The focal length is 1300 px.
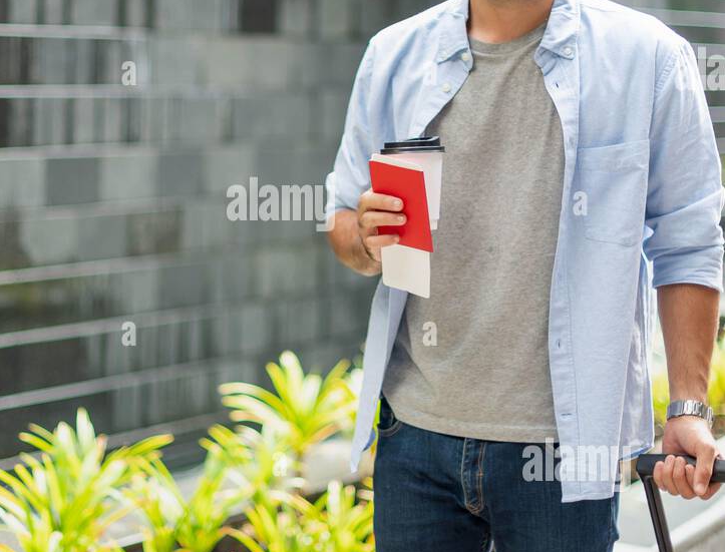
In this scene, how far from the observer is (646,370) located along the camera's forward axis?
2513 mm

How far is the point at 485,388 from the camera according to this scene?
7.73ft

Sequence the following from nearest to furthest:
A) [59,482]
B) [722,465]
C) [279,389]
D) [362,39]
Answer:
[722,465], [59,482], [279,389], [362,39]

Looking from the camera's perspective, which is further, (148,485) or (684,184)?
(148,485)

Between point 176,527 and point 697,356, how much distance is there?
89.9 inches

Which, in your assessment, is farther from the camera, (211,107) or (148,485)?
(211,107)

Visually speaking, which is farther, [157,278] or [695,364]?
[157,278]

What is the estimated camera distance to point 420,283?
2.32 m

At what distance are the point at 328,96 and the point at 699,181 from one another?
14.2 feet

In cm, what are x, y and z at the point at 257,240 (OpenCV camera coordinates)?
(-51, -17, 625)

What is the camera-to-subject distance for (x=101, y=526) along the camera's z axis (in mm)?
4128

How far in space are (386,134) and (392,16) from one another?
14.0ft

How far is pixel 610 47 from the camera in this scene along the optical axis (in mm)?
2399

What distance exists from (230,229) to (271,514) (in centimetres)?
210

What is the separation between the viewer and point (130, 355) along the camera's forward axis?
5689 mm

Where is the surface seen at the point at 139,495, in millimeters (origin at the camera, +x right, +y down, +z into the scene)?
(-742, 732, 4320)

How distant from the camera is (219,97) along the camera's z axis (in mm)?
5964

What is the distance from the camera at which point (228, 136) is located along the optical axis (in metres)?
6.03

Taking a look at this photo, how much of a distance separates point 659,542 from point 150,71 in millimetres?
3841

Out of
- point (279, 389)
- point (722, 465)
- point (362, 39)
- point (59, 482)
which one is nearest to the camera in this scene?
point (722, 465)

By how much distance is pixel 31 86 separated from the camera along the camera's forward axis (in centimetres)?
516

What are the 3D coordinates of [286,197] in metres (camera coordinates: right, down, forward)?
(-0.38, -0.39, 6.45)

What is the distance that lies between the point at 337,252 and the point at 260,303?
3.76 meters
